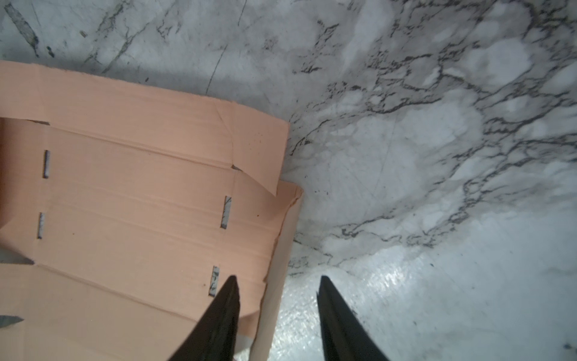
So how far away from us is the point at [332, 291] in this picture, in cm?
8.0 centimeters
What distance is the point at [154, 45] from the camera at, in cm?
13.6 centimeters
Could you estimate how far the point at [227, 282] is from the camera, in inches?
3.4 inches
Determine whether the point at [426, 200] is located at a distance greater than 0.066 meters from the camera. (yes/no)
yes
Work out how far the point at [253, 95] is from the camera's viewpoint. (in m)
0.127 meters
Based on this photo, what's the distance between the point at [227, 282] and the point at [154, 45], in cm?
14.7 centimeters
